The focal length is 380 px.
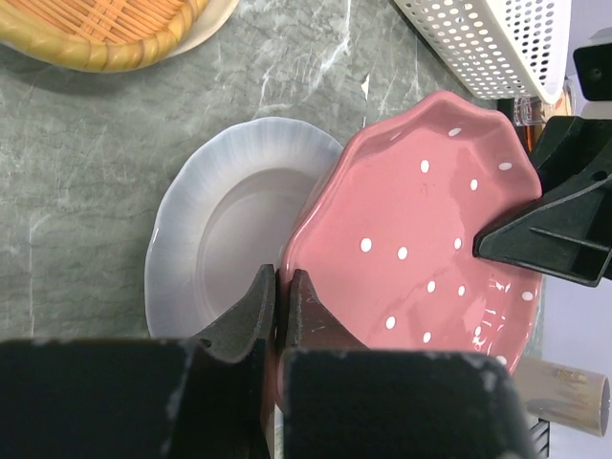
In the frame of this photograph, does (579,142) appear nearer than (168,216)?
No

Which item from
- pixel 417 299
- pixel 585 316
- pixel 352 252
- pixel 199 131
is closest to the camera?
pixel 352 252

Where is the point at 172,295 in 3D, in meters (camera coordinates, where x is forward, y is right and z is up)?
(0.186, -0.066, -0.032)

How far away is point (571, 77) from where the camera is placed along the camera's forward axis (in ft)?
2.52

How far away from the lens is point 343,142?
0.31m

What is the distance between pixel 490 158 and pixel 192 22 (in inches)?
6.78

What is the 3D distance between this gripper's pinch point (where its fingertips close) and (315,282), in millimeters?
14

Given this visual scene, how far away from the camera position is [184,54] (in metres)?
0.21

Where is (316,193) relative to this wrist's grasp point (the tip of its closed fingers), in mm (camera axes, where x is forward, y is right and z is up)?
(-7, 10, 32)

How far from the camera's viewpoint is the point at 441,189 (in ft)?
0.65

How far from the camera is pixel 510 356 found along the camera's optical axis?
23.7cm

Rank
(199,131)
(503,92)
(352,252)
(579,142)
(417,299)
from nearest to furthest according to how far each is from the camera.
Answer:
(352,252) → (417,299) → (199,131) → (579,142) → (503,92)

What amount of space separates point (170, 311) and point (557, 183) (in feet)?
0.84

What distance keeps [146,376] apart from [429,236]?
0.18 meters

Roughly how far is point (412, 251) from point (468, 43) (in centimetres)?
27.7

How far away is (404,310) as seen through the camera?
196 millimetres

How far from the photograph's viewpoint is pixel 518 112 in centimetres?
57.4

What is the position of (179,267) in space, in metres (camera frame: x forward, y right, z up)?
(0.186, -0.062, -0.018)

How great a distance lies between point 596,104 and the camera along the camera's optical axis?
0.26 meters

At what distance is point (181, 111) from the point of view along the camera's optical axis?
0.703ft

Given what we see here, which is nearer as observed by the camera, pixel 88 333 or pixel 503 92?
pixel 88 333

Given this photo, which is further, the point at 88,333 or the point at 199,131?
the point at 199,131

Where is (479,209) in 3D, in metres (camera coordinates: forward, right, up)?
(0.217, 0.102, 0.013)

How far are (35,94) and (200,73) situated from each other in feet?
0.28

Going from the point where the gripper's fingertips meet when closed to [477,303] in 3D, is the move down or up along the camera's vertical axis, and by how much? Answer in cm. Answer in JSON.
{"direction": "down", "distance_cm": 2.7}

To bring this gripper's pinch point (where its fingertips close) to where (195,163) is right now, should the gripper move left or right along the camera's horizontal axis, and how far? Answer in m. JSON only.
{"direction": "left", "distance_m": 0.047}

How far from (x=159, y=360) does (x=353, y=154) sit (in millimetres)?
120
